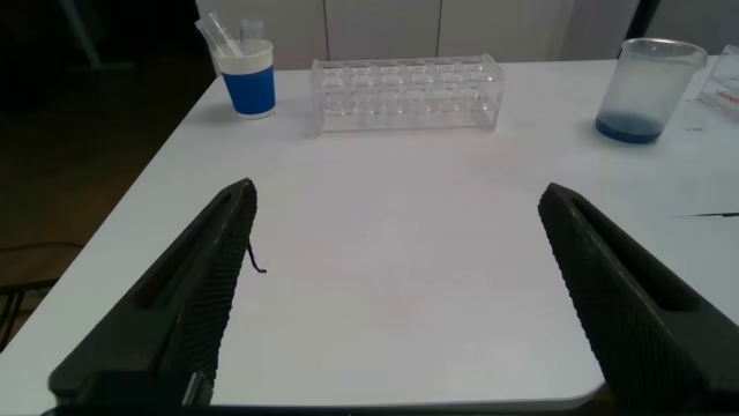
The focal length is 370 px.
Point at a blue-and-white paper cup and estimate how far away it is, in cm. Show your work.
Position in the image: (247, 71)
Opposite edges: (243, 42), (247, 118)
Apparent size = sqrt((247 - 243)**2 + (118 - 42)**2) = 76 px
Physical size ~ 10.4 cm
Depth = focal length * physical size / apparent size = 370 * 10.4 / 76 = 50.6 cm
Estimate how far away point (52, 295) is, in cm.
30.5
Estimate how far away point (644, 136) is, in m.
0.444
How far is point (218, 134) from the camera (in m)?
0.502
